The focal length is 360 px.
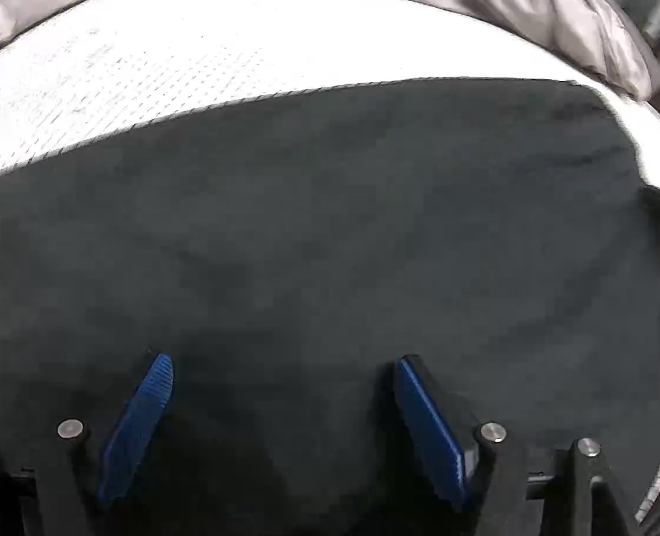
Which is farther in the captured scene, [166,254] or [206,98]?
[206,98]

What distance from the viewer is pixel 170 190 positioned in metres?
0.154

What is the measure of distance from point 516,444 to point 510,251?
122 millimetres

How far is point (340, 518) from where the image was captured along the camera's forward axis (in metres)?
0.104

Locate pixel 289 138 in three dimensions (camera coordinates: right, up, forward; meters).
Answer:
(-0.021, 0.070, 0.186)

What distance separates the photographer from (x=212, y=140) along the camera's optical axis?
6.93 inches

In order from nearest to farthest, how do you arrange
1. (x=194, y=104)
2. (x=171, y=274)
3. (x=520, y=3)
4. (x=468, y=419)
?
(x=468, y=419), (x=171, y=274), (x=194, y=104), (x=520, y=3)

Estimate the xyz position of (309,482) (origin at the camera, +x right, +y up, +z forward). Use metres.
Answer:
(-0.005, -0.073, 0.107)

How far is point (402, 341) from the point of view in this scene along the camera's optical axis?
139mm

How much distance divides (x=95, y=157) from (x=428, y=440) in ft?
0.649

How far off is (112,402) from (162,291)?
0.057 m

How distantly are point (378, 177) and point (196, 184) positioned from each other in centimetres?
9.2

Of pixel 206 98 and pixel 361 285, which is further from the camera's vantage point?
pixel 206 98

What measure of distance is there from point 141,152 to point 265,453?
0.513 feet

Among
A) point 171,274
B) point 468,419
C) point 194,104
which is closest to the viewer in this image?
point 468,419

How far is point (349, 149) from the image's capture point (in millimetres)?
190

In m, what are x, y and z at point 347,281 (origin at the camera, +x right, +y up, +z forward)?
(0.007, -0.005, 0.147)

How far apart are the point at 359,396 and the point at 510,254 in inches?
4.33

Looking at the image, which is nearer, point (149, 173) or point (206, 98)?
point (149, 173)

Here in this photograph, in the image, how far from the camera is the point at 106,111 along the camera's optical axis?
199 mm

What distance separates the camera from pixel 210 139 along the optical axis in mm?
176

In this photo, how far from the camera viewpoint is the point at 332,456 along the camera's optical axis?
0.114m

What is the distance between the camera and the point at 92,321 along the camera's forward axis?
115mm
